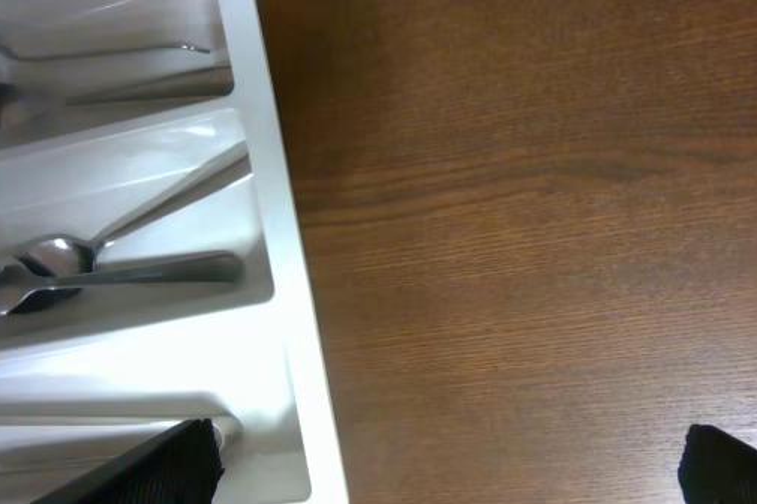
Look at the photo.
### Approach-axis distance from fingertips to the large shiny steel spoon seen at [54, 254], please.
approximately 20.7 cm

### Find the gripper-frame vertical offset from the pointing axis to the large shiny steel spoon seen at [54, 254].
down: 4.7 cm

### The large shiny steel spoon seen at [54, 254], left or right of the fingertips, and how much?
left: 24.8 cm

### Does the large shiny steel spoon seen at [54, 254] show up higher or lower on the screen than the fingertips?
higher

